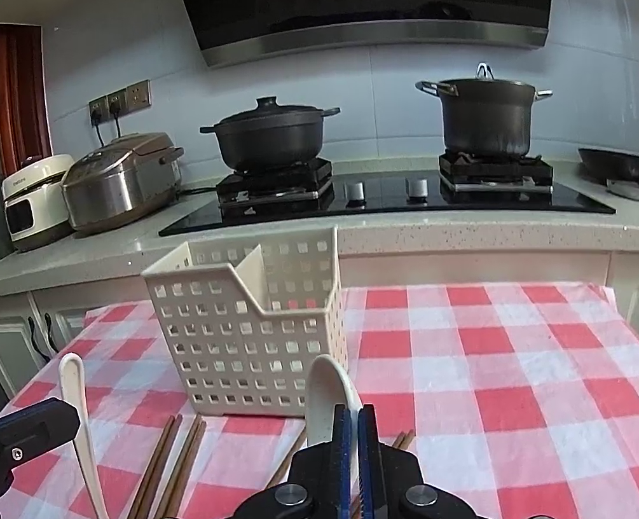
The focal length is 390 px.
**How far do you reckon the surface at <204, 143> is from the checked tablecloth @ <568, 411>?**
Straight line: 114.1 cm.

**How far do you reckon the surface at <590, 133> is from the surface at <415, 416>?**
Straight line: 109.1 cm.

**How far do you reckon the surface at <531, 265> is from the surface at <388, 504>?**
Straight line: 53.9 cm.

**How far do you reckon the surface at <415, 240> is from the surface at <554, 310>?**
Straight line: 20.9 cm.

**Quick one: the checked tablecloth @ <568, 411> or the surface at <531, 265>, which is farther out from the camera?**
That's the surface at <531, 265>.

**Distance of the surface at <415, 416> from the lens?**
That's 30.3 cm.

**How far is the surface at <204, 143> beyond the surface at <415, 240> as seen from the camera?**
Approximately 61.0 cm.

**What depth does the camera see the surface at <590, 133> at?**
The camera is 92.9 cm from the surface at <590, 133>.

